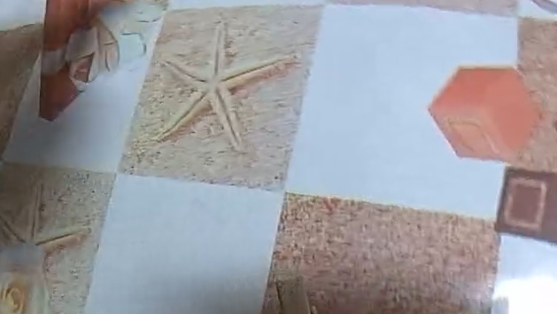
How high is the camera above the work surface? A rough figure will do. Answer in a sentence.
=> The lens's height over the work surface is 0.15 m.
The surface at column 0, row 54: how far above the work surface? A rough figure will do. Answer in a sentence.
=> The surface at column 0, row 54 is 0.00 m above the work surface.
